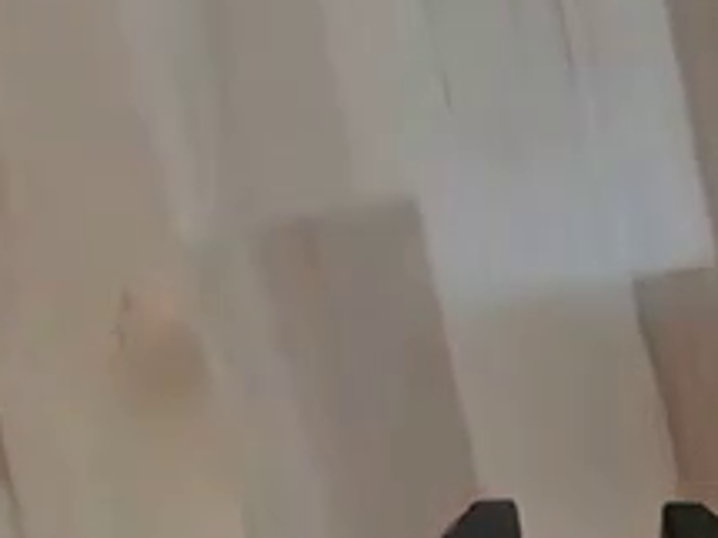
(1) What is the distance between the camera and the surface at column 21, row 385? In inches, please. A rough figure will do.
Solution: 8 in.
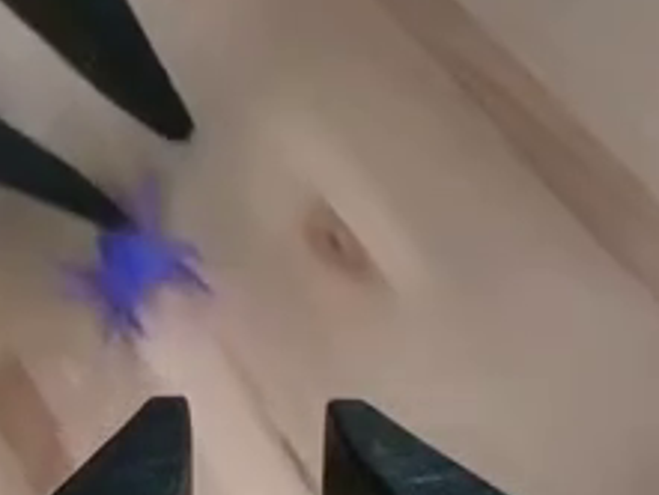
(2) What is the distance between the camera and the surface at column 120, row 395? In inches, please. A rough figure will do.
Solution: 7 in.
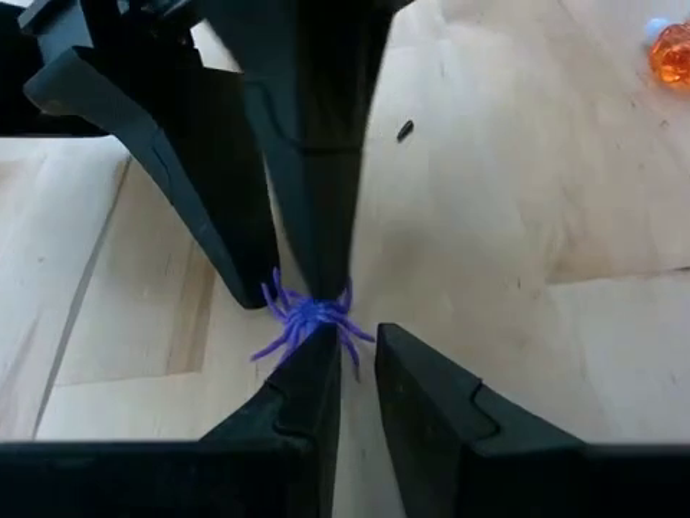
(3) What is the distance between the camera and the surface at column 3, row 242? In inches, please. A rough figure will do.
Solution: 6 in.
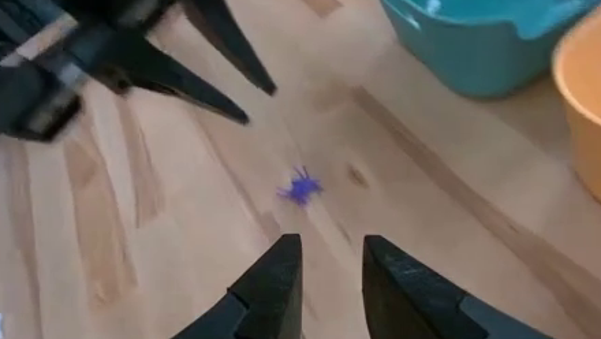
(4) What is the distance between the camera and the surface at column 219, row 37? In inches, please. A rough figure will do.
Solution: 9 in.
